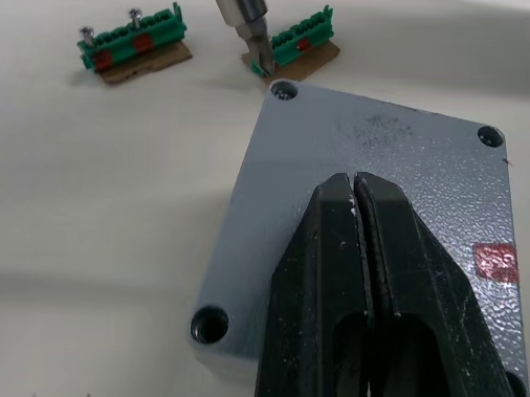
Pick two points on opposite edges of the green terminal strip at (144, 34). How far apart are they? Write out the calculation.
True span ≈ 4.8 cm
Endpoints: (83, 59), (182, 19)
Span in the image = √((182 - 83)² + (59 - 19)²) = 107 px
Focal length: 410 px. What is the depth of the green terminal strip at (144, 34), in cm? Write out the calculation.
Distance from the camera = focal length × true span / span in the image = 410 × 4.8 / 107 = 18.4 cm
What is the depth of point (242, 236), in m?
0.093
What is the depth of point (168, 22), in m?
0.192
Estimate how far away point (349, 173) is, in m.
0.103
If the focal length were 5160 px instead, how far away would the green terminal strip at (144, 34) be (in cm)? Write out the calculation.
Distance from the camera = focal length × true span / span in the image = 5160 × 4.8 / 107 = 231.5 cm
